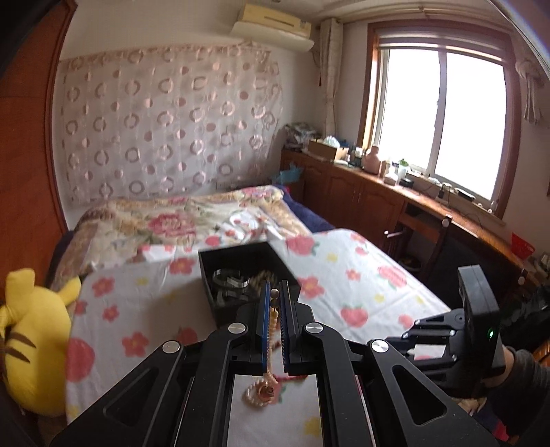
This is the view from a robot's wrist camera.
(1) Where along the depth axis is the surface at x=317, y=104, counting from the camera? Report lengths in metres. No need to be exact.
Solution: Approximately 2.0 meters.
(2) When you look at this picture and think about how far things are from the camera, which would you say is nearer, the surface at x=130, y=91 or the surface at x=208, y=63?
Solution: Going with the surface at x=130, y=91.
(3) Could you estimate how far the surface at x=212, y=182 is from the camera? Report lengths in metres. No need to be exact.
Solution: About 2.1 meters.
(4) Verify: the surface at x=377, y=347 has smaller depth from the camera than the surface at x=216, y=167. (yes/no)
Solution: Yes.
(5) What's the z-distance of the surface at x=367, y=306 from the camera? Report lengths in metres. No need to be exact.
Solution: 0.3 meters from the camera.
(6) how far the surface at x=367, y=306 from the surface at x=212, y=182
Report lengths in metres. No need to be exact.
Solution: Looks like 2.0 meters.
